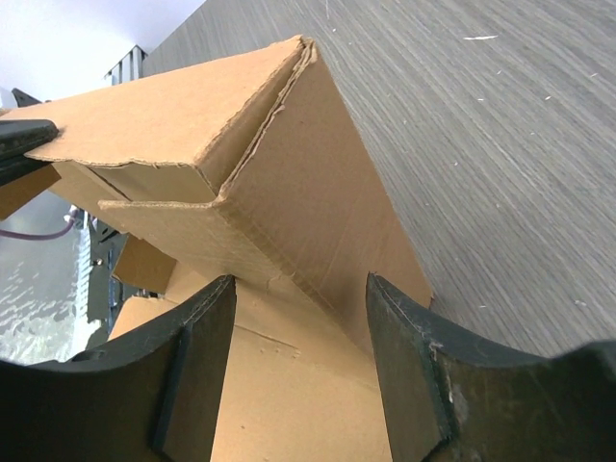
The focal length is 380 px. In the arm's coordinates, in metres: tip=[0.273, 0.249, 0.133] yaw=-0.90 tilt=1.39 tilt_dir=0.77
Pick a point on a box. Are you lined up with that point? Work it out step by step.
Box: pixel (246, 178)
Where the gripper would land if lowered vertically: (297, 280)
Offset right in the image ≈ 0.020 m, after correcting for the viewing angle (in raw pixels, the point is left of the landing spot)
Offset up in the image ≈ 0.004 m
Image right, in the arm's axes = (cos(yaw), sin(yaw)) = (cos(-0.90), sin(-0.90)) = (0.622, -0.783)
Image up, in the arm's axes = (-sin(yaw), cos(yaw)) = (0.783, 0.622)
Move = offset right · image right + offset up · image up = 0.020 · (0.622, -0.783) + 0.004 · (0.783, 0.622) = (0.016, -0.013) m
New position = tip + move = (0.273, 0.249) + (0.016, -0.013) = (0.289, 0.236) m
Distance to move = √(0.016² + (-0.013)²) = 0.021 m
Lined up (within 0.02 m)? 0.021 ≥ 0.02, so no
